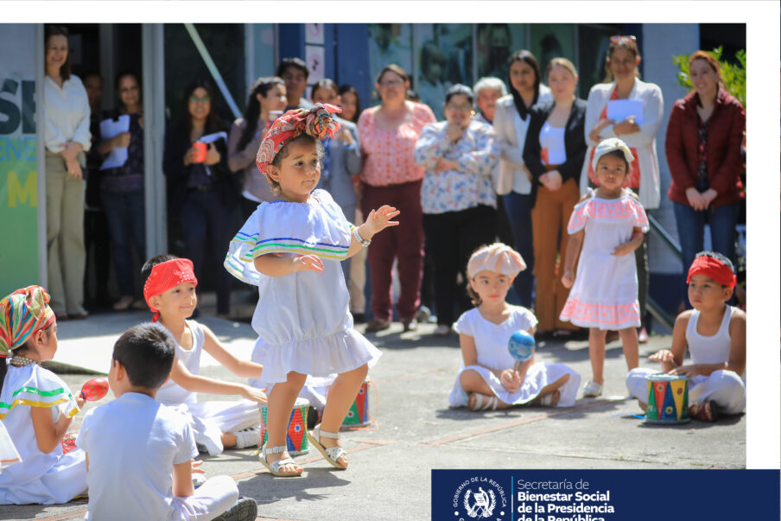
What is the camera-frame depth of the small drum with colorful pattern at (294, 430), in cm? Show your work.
Edge pixels: (298, 397), (298, 455)
Actual span across the line of sight ≈ 25.8 cm
Span in pixels = 455 - 397 = 58 px
Focal length ≈ 1120 px
Distance = focal length · actual span / span in pixels = 1120 · 25.8 / 58 = 498.2 cm
